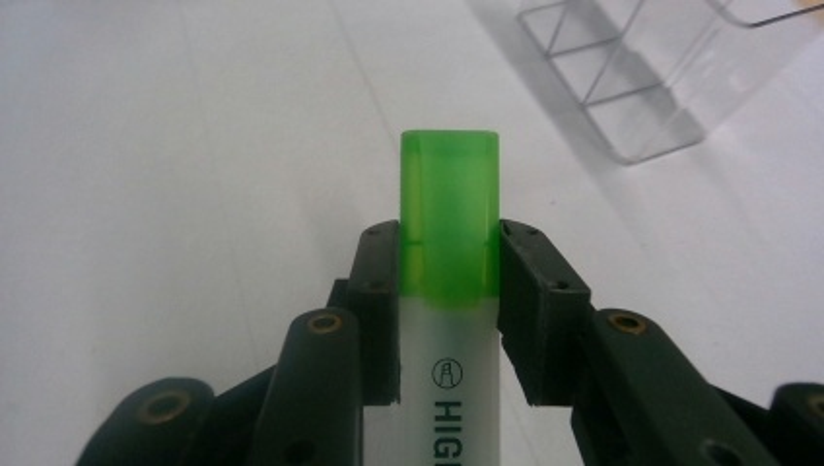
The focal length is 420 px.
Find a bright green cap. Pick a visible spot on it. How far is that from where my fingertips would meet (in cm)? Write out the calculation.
Where the fingertips would meet: at (444, 257), depth: about 11.2 cm
Bright green cap: at (449, 222), depth: about 9.2 cm
Forward = object depth - fingertip depth = 9.2 - 11.2 = -2.0 cm
Right of the fingertips: about 0.0 cm
Down from the fingertips: about -0.9 cm
Total distance = sqrt(forward^2 + right^2 + down^2) = sqrt((-2.0)^2 + 0.0^2 + (-0.9)^2) = 2.2 cm
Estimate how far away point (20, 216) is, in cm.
19.7
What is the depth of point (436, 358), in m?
0.09
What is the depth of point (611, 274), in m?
0.20
